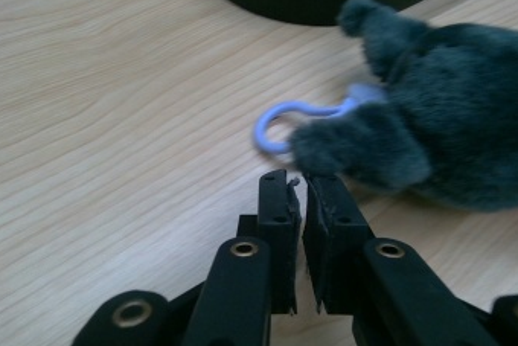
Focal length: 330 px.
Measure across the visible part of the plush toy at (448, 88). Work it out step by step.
True size: about 5.8 cm
Endpoints: (424, 196), (463, 23)
Size in the image = sqrt((463 - 424)^2 + (196 - 23)^2) = 177 px
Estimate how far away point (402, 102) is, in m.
0.104
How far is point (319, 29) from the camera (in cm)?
18.1
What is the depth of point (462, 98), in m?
0.094
